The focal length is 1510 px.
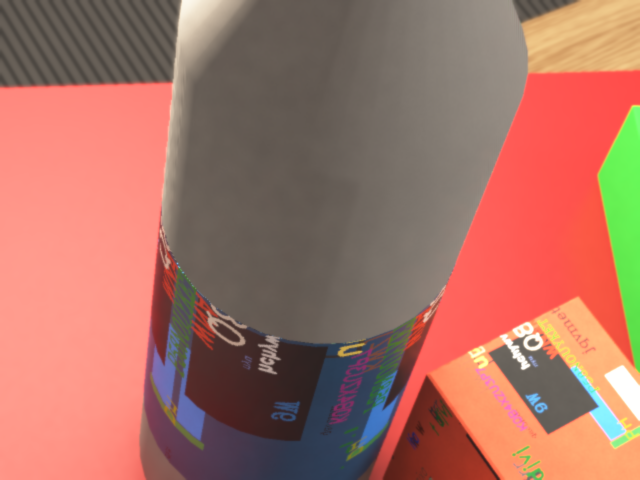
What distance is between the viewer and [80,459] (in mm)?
555

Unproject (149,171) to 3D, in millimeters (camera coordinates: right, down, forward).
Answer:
(-71, -29, 630)

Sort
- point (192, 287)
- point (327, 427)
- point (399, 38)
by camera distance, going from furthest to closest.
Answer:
point (327, 427)
point (192, 287)
point (399, 38)

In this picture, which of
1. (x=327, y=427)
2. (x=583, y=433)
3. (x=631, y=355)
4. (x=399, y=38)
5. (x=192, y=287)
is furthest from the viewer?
(x=631, y=355)

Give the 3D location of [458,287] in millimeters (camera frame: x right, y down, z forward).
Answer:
(57, 19, 620)

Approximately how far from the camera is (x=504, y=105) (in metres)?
0.36

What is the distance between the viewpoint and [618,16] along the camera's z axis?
1.38 meters

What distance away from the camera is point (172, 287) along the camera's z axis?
437 millimetres

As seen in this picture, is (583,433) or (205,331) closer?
(205,331)

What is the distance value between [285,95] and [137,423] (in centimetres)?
25.0

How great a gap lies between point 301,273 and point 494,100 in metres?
0.07

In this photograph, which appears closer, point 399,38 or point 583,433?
point 399,38

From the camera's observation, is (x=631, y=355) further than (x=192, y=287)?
Yes

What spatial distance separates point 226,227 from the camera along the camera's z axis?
0.39 meters

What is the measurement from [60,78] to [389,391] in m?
1.97

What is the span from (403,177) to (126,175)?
29.1cm

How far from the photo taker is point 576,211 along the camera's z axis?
0.65m

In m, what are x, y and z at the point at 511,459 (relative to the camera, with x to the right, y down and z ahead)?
(0.061, 0.070, 0.485)

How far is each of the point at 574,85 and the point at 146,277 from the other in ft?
0.73

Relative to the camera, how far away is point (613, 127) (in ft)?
2.23

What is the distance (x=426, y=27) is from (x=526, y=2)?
2311mm

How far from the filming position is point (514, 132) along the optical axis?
0.67m

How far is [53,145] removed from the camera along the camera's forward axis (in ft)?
2.07
